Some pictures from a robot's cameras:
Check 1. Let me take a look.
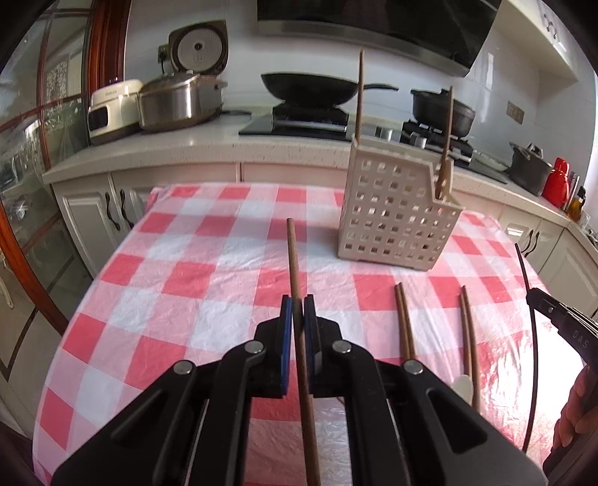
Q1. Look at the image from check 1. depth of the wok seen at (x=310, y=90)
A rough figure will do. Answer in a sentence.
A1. I'd say 51 cm.

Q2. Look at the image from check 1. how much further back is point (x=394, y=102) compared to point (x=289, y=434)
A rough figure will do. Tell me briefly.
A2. About 68 cm.

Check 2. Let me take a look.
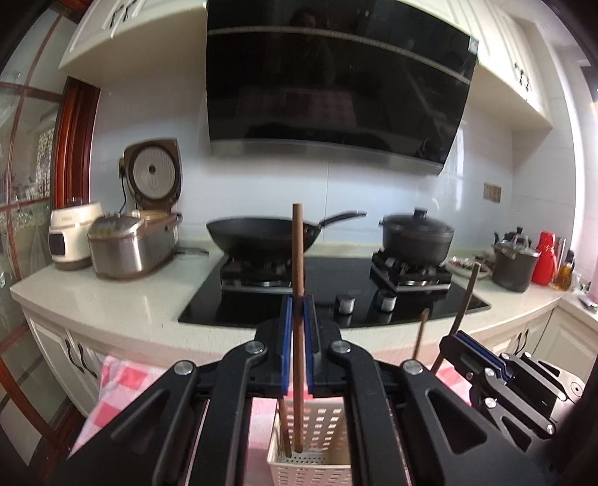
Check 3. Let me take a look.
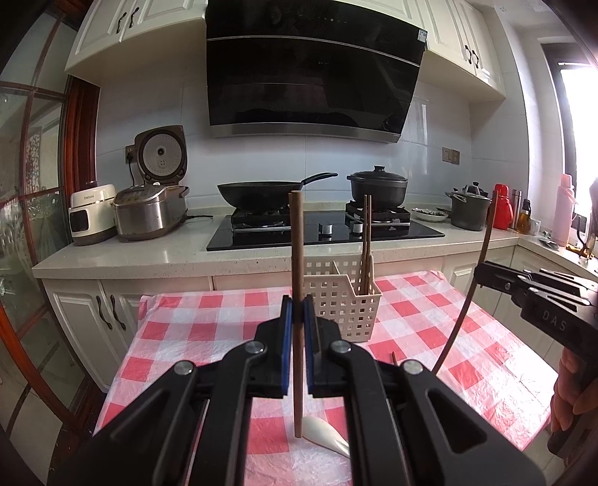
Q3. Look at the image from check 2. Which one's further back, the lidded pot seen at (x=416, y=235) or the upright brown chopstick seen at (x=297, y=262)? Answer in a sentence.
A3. It would be the lidded pot.

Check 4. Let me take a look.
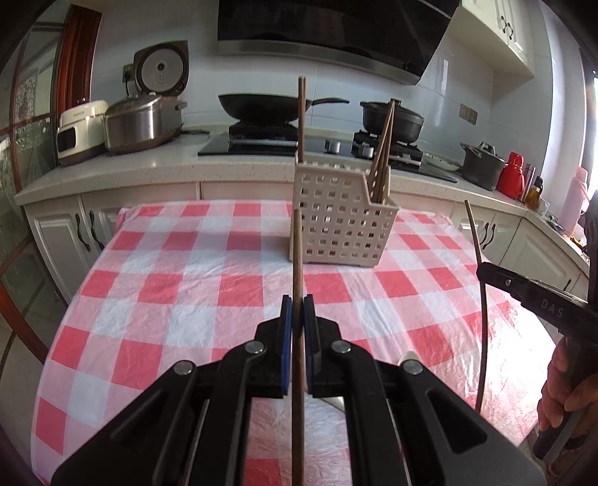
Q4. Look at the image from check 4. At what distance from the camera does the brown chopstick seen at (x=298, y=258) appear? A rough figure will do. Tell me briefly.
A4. Somewhere near 15 cm.

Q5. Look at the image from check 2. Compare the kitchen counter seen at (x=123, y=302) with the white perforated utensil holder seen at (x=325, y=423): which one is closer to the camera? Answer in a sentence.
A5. That's the white perforated utensil holder.

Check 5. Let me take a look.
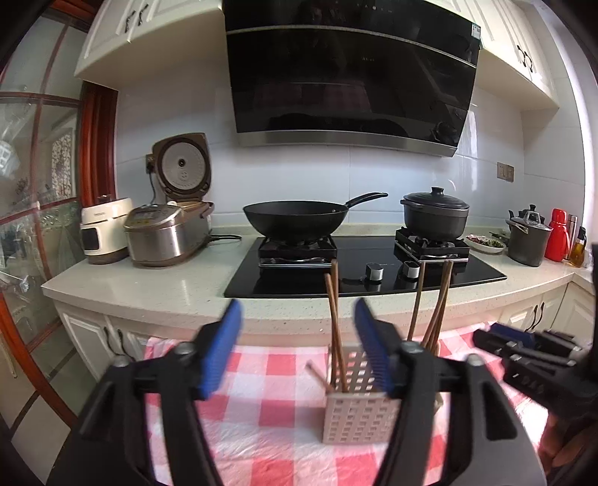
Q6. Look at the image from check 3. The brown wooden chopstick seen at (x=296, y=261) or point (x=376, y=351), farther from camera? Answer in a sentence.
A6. That's point (x=376, y=351).

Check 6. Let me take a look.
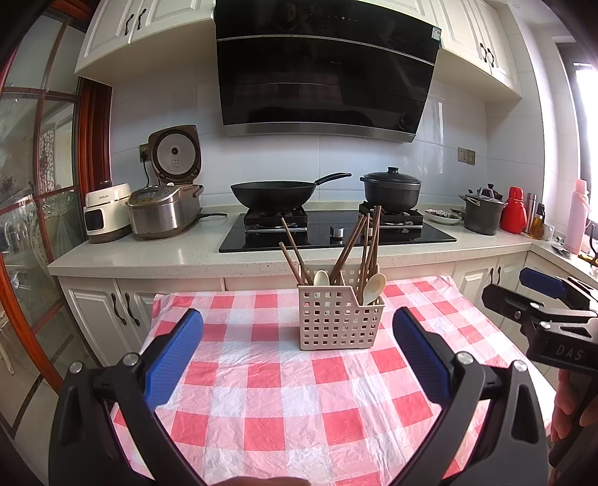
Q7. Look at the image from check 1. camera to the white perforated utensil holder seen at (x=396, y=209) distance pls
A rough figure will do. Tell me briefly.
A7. 24 cm from the camera.

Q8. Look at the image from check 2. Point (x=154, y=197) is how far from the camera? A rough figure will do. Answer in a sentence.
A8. It's 75 cm away.

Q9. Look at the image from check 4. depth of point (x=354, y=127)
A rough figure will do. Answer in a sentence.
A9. It's 99 cm away.

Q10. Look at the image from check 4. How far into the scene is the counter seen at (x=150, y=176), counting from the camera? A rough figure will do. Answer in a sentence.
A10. The counter seen at (x=150, y=176) sits about 42 cm away.

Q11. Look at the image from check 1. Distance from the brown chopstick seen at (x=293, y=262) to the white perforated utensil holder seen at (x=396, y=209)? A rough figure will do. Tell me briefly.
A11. 15 cm

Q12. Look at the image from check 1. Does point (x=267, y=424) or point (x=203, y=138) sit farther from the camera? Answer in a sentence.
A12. It's point (x=203, y=138).

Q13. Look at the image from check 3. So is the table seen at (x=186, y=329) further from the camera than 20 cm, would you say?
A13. Yes

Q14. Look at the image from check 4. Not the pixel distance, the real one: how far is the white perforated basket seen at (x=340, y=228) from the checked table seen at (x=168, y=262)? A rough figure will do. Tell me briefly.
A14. Looks like 26 cm.

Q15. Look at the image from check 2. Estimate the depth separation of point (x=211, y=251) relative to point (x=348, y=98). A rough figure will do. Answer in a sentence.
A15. Point (x=211, y=251) sits 23 cm further back.

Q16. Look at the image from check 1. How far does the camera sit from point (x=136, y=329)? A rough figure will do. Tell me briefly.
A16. 19 cm, roughly.

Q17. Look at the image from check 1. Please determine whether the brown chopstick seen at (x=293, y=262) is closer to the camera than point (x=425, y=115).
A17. Yes

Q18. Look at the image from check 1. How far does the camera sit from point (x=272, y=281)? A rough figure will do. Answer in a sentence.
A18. The camera is 26 cm from point (x=272, y=281).

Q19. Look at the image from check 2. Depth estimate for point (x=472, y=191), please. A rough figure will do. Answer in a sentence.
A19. It's about 92 cm away.

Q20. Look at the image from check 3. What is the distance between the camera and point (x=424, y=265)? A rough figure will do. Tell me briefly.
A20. Depth: 66 cm.

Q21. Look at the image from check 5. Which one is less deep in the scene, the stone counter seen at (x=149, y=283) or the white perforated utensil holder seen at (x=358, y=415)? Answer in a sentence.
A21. That's the white perforated utensil holder.

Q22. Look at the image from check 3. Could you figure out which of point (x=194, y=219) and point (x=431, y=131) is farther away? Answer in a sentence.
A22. Point (x=431, y=131) is the farther one.

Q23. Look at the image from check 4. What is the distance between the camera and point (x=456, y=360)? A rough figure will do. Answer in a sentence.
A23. That's 21 cm.

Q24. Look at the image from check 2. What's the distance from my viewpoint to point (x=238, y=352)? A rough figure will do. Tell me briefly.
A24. Approximately 7 cm.

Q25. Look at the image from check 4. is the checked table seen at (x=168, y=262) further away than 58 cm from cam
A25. No

